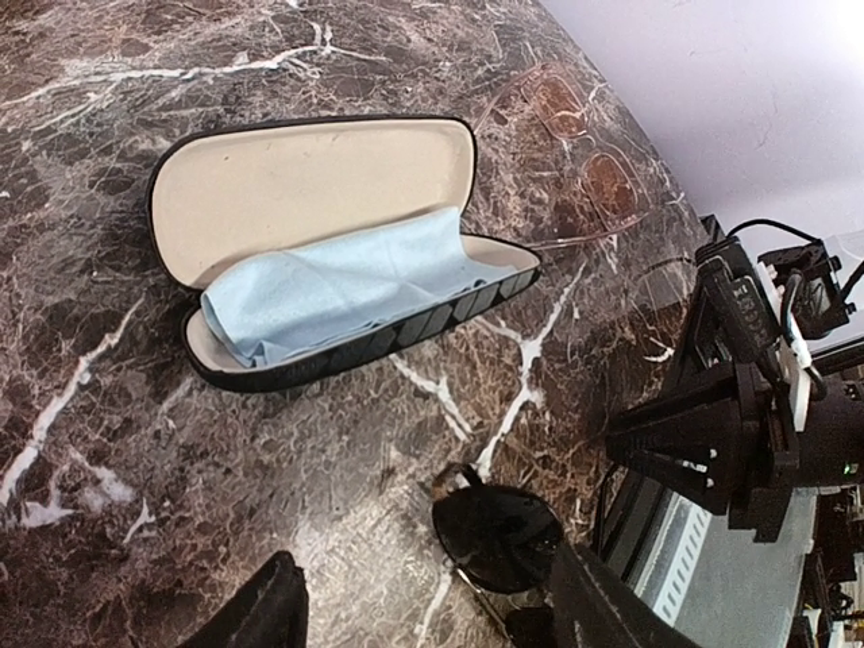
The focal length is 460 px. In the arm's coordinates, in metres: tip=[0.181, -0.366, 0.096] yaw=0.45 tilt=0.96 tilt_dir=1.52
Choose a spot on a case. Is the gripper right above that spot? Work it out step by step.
Case: at (238, 195)
Where the gripper would land: (304, 541)
Offset right in the picture: about -0.044 m
Offset up in the picture: about 0.120 m
Picture right, in the arm's axes = (cos(yaw), sin(yaw)) = (cos(0.45), sin(0.45)) = (0.900, 0.435)
Picture up, in the arm's axes = (-sin(yaw), cos(yaw)) = (-0.435, 0.900)
Move = offset right * picture right + offset up * picture up = -0.044 * (0.900, 0.435) + 0.120 * (-0.435, 0.900) = (-0.092, 0.089) m
Goal = tip + move = (0.181, -0.366) + (-0.092, 0.089) = (0.089, -0.277) m
Distance to move = sqrt((-0.092)^2 + 0.089^2) = 0.128 m
Lined up (within 0.02 m)? 0.128 >= 0.02, so no
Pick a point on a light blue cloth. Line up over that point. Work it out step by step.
Light blue cloth: at (289, 303)
Where the gripper would land: (304, 541)
Offset right in the picture: about -0.019 m
Offset up in the picture: about 0.083 m
Picture right, in the arm's axes = (cos(yaw), sin(yaw)) = (cos(0.45), sin(0.45)) = (0.900, 0.435)
Picture up, in the arm's axes = (-sin(yaw), cos(yaw)) = (-0.435, 0.900)
Move = offset right * picture right + offset up * picture up = -0.019 * (0.900, 0.435) + 0.083 * (-0.435, 0.900) = (-0.053, 0.066) m
Goal = tip + move = (0.181, -0.366) + (-0.053, 0.066) = (0.128, -0.300) m
Distance to move = sqrt((-0.053)^2 + 0.066^2) = 0.085 m
Lined up before moving (within 0.02 m)? 0.085 >= 0.02, so no
